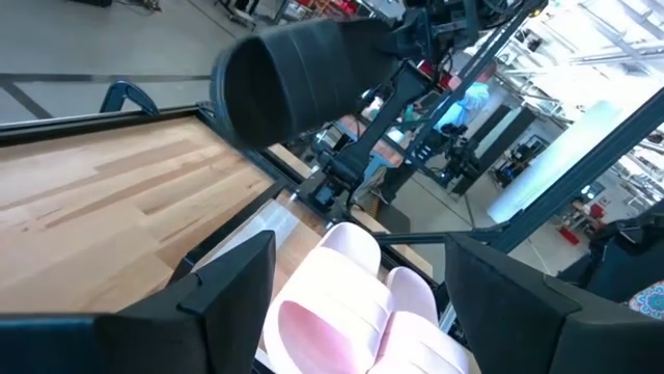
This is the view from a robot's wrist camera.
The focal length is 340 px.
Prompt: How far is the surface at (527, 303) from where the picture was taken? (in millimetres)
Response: Looks like 67 mm.

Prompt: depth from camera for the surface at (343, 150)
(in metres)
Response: Its depth is about 0.761 m.

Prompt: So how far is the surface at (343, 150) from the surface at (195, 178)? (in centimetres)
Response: Looks like 31.8 cm.

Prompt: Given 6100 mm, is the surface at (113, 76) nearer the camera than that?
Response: yep

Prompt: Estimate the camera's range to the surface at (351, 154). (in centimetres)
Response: Around 75.6 cm.

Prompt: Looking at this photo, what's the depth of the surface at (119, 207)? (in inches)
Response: It's 19.1 in away.

